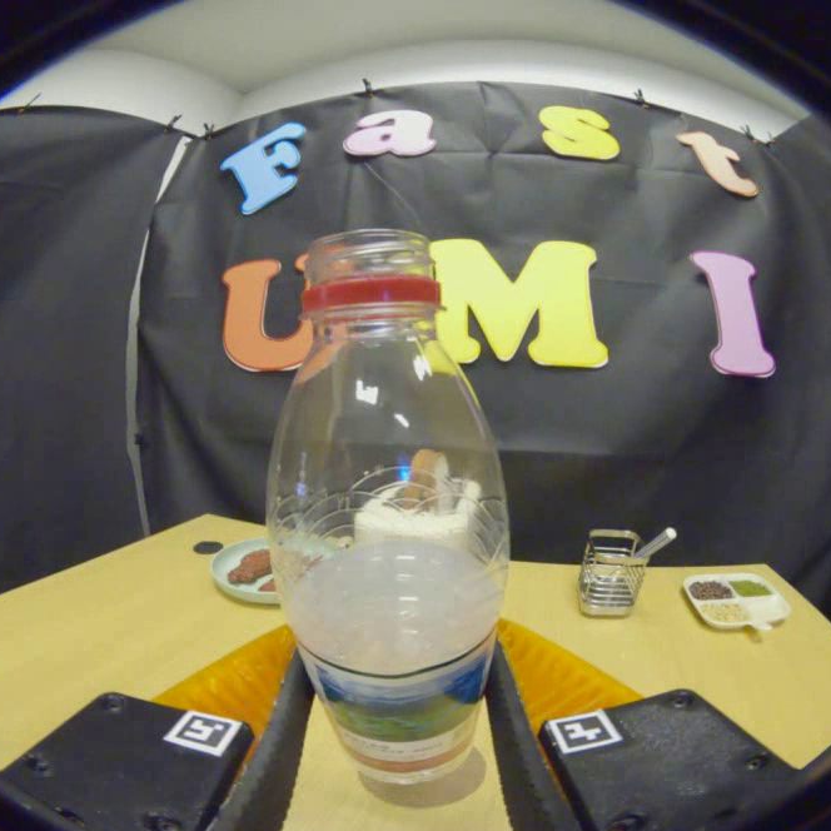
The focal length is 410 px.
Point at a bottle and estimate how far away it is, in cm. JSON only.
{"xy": [387, 492], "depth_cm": 8.3}
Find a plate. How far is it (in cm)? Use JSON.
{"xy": [225, 561], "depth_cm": 58.9}
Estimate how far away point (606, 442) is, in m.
0.64
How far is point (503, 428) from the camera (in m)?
0.69
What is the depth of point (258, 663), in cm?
10.8
